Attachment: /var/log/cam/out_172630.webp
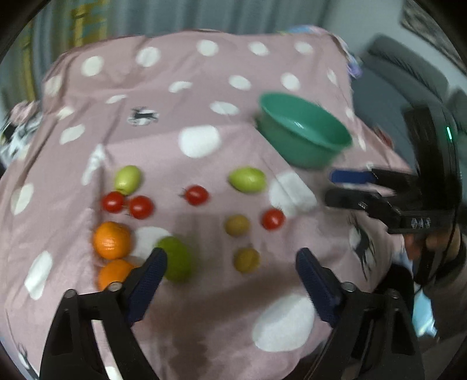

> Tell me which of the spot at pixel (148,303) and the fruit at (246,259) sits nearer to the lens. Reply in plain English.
Comparing how far the spot at pixel (148,303) and the fruit at (246,259) are from the camera, the nearer is the spot at pixel (148,303).
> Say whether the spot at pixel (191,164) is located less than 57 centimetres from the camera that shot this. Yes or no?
Yes.
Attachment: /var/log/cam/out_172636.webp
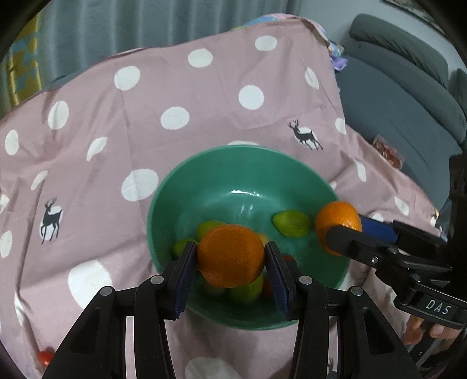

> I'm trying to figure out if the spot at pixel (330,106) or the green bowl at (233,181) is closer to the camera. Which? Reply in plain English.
When the spot at pixel (330,106) and the green bowl at (233,181) are compared by distance to the camera, the closer is the green bowl at (233,181).
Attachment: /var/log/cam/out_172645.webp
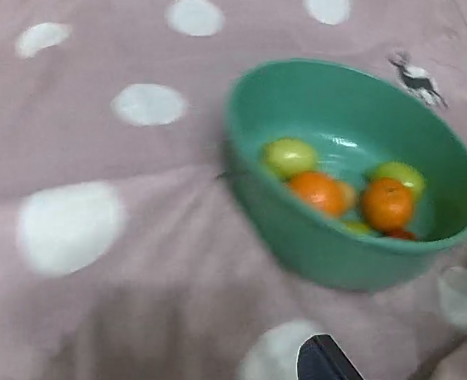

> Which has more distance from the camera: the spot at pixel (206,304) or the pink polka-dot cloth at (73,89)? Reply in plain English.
Given the pink polka-dot cloth at (73,89) and the spot at pixel (206,304), the farther one from the lens is the pink polka-dot cloth at (73,89).
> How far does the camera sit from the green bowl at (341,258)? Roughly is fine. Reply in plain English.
The camera sees the green bowl at (341,258) at a depth of 26 centimetres.
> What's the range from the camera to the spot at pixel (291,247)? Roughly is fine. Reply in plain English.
In camera coordinates, the spot at pixel (291,247) has a depth of 27 centimetres.
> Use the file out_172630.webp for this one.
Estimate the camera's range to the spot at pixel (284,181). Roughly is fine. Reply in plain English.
The spot at pixel (284,181) appears at a camera distance of 25 centimetres.
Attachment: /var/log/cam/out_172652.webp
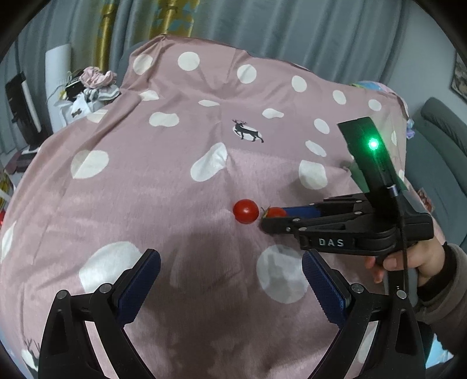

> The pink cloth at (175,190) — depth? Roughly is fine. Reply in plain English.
The camera sees the pink cloth at (175,190) at a depth of 22 centimetres.
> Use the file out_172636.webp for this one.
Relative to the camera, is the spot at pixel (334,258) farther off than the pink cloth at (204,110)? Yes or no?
No.
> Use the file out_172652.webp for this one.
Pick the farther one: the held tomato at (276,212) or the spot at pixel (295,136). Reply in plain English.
Depth comparison of the held tomato at (276,212) and the spot at pixel (295,136): the farther is the spot at pixel (295,136).
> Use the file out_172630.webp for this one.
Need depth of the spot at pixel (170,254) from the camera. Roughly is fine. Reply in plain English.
The spot at pixel (170,254) sits 15 centimetres from the camera.
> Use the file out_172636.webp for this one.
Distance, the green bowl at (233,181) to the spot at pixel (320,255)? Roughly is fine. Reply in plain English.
The estimated distance from the spot at pixel (320,255) to the green bowl at (233,181) is 15 centimetres.
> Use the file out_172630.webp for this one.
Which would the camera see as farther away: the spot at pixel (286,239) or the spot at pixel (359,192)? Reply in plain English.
Of the pair the spot at pixel (286,239) and the spot at pixel (359,192), the one farther out is the spot at pixel (286,239).
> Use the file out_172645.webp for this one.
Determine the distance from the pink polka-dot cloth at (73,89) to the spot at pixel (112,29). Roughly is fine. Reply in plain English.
The pink polka-dot cloth at (73,89) and the spot at pixel (112,29) are 13 centimetres apart.
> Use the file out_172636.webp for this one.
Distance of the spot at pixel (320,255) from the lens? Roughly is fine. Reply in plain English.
The spot at pixel (320,255) sits 19 centimetres from the camera.
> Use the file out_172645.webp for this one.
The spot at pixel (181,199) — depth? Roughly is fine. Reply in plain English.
The z-distance from the camera to the spot at pixel (181,199) is 29 centimetres.
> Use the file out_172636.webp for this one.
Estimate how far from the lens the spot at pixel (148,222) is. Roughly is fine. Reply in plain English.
The distance from the camera to the spot at pixel (148,222) comes out to 15 centimetres.
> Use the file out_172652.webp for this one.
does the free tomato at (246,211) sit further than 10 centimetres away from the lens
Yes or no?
Yes.
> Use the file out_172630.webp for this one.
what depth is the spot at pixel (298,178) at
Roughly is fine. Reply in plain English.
The camera is separated from the spot at pixel (298,178) by 25 centimetres.
